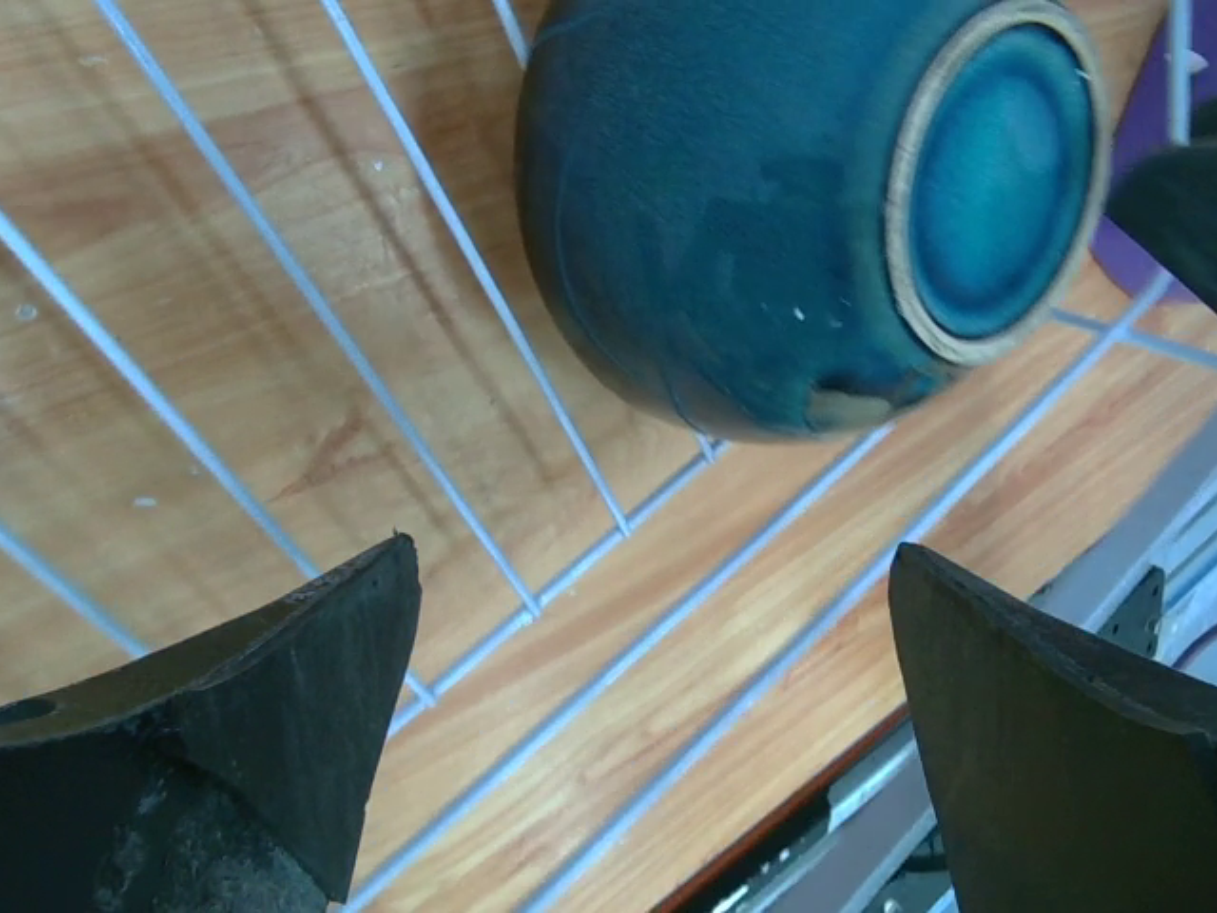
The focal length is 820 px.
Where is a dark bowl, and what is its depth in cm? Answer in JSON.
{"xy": [811, 170], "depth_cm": 12.6}
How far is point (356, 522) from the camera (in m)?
0.19
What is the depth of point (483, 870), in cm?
24.0
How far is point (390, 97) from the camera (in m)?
0.15
